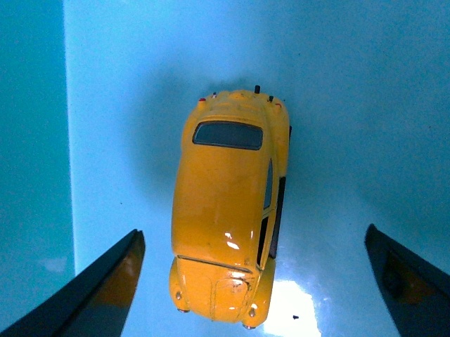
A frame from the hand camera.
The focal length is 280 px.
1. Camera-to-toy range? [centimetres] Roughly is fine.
about 9 centimetres
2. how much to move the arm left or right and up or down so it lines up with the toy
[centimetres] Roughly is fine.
left: 1 centimetre and up: 1 centimetre
